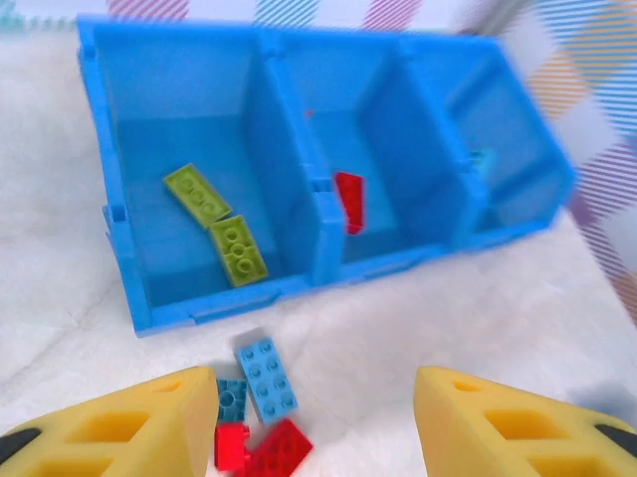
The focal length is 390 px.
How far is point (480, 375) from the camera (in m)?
0.416
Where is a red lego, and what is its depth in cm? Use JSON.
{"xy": [284, 449], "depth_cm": 30.9}
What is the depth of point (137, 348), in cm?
32.2
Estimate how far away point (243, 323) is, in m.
0.357
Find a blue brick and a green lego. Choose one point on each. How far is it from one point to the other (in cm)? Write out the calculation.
Blue brick: at (275, 401), depth ≈ 32.1 cm
Green lego: at (244, 265), depth ≈ 35.7 cm
Gap in the image plane ≈ 11.5 cm
Depth gap = 35.7 − 32.1 = 3.6 cm
Straight-line distance = √(gap in the image plane² + depth gap²) = √(11.5² + 3.6²) = 12.1 cm
